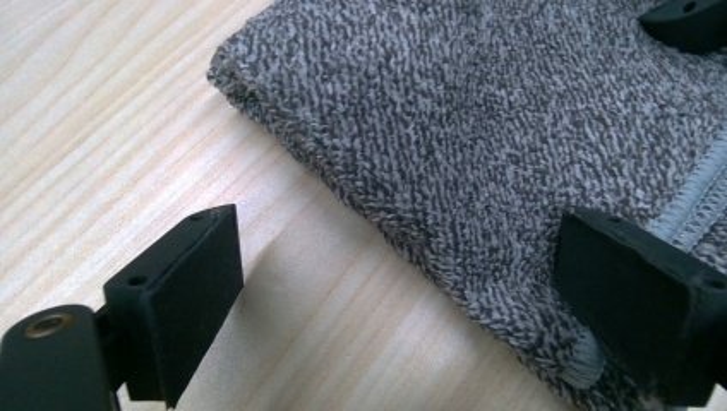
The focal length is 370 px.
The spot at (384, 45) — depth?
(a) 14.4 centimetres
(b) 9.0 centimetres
(b) 9.0 centimetres
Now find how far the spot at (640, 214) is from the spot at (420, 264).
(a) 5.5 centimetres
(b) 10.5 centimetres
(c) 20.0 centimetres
(a) 5.5 centimetres
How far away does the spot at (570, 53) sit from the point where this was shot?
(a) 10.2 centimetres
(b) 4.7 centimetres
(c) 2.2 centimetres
(a) 10.2 centimetres
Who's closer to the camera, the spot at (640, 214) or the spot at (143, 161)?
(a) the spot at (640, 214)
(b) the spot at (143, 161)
(a) the spot at (640, 214)
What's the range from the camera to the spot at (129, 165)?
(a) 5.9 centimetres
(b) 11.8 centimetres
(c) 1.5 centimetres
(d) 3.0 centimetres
(b) 11.8 centimetres
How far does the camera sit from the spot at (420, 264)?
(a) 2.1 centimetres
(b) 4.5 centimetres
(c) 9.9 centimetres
(c) 9.9 centimetres
